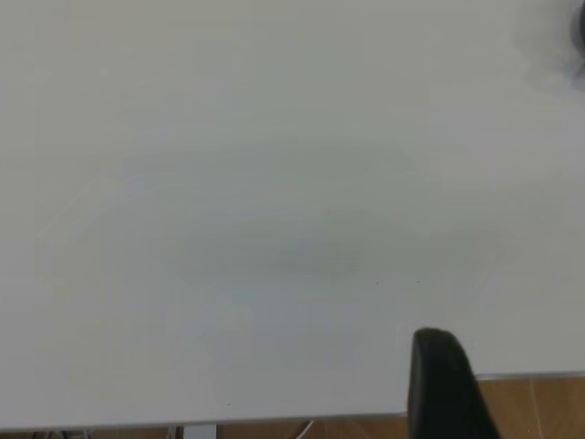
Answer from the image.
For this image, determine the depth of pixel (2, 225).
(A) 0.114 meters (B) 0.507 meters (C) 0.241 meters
(B) 0.507 meters
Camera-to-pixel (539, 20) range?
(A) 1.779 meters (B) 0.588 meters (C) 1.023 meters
(B) 0.588 meters
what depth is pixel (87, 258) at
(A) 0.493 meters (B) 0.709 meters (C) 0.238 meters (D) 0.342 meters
(A) 0.493 meters
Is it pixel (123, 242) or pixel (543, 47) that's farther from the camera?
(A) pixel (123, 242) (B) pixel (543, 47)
(B) pixel (543, 47)
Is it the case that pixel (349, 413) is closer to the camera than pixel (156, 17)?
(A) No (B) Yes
(B) Yes
